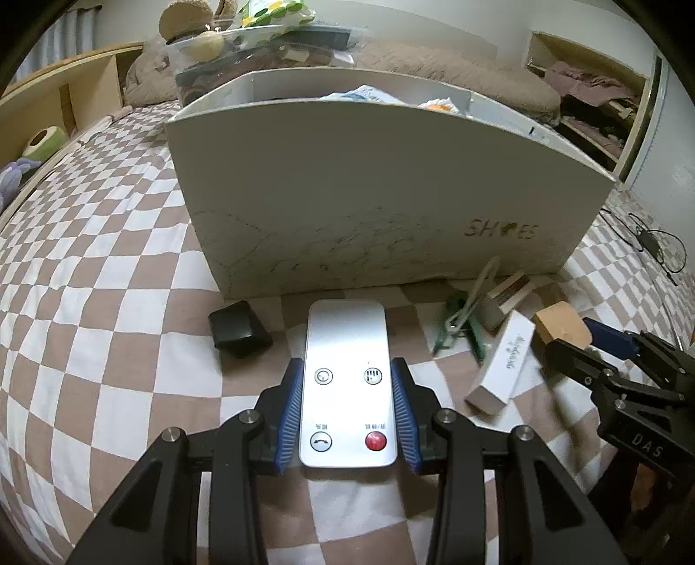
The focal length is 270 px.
does the camera sit more than 8 cm from point <265, 197>
Reply YES or NO. -> YES
does the camera sit more than 60 cm from point <156, 178>
Reply YES or NO. -> NO
does the camera sit more than 3 cm from point <433, 471>
Reply YES or NO. -> YES
does the camera sit more than 31 cm from point <235, 98>
Reply YES or NO. -> NO
does the camera sit more than 9 cm from point <301, 233>
Reply YES or NO. -> YES
does the camera sit more than 20 cm from point <370, 346>
Reply YES or NO. -> NO
